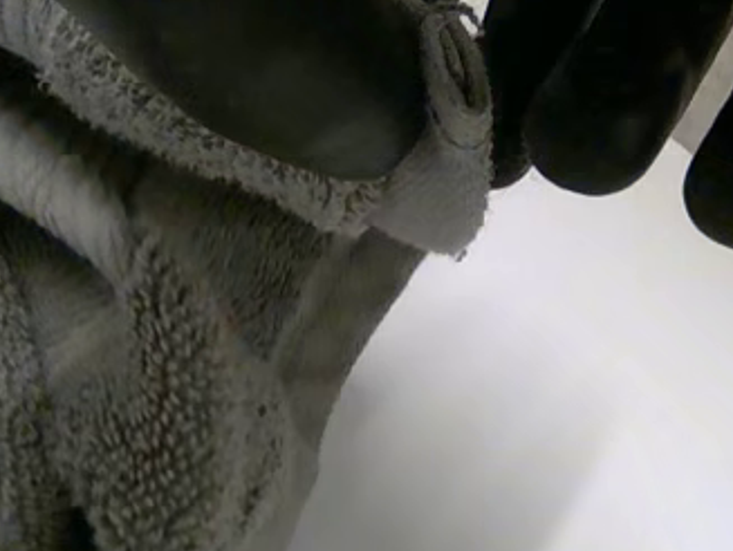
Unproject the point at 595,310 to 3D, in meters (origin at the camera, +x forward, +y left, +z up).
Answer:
(0.346, -0.092, -0.014)

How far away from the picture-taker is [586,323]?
33.3 cm

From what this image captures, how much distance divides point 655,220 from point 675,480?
21.8cm

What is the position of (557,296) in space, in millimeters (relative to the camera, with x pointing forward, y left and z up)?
(338, -74, -8)

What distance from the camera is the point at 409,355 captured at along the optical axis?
0.27 meters

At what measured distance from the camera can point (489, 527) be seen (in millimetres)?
227

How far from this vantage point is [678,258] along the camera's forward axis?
0.44 m

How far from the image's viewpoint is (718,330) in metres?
0.40

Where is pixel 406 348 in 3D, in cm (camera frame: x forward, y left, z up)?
(26.8, -1.3, -2.2)

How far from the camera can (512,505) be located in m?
0.24

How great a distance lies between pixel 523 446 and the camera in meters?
0.26

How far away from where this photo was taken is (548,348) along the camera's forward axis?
12.05 inches

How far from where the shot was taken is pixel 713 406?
333 mm
